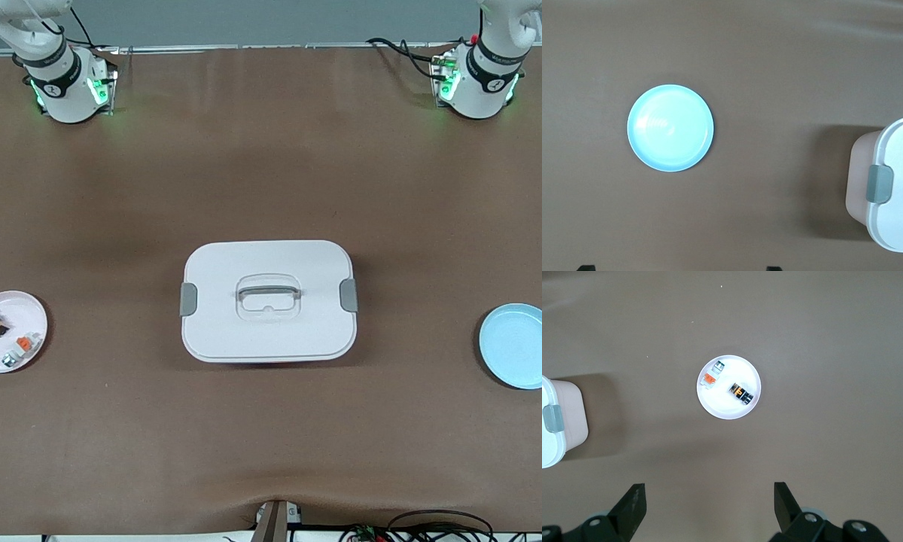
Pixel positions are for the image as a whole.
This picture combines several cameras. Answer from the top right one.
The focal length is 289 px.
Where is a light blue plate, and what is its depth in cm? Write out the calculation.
Pixel: (671, 128)
Endpoints: (670, 84), (670, 171)
Size in pixels = 171 − 84 = 87 px
Real size ≈ 18.6 cm
Distance = focal length × real size ÷ size in pixels = 289 × 18.6 ÷ 87 = 61.8 cm
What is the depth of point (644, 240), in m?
0.66
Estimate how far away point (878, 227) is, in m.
0.49
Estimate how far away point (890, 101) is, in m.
0.62
